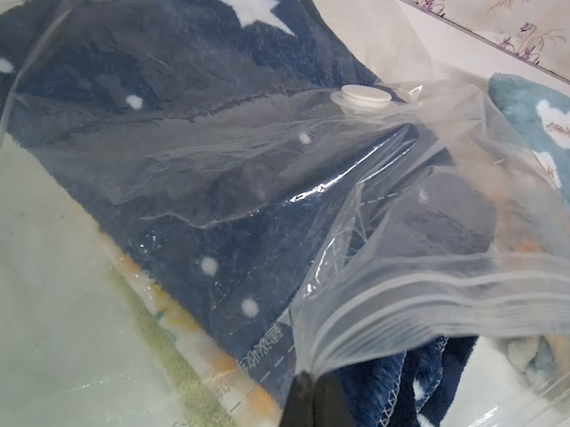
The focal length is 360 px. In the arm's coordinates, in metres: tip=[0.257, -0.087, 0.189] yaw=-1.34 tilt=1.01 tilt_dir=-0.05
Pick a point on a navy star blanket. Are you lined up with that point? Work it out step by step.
Navy star blanket: pixel (172, 94)
Spot straight below the gripper: (210, 387)
Offset right in the image ≈ -0.057 m
Offset up in the image ≈ 0.156 m
Image right, in the arm's axes = (cos(yaw), sin(yaw)) = (cos(-1.34), sin(-1.34)) = (0.229, -0.973)
Image up, in the arm's axes = (-sin(yaw), cos(yaw)) = (0.973, 0.229)
Move = offset right × image right + offset up × image up = -0.057 × (0.229, -0.973) + 0.156 × (0.973, 0.229) = (0.139, 0.091) m
Target = tip + move = (0.257, -0.087) + (0.139, 0.091) = (0.396, 0.004) m
Distance to move = √(0.139² + 0.091²) = 0.166 m
Lined up (within 0.02 m)? 0.166 ≥ 0.02, so no
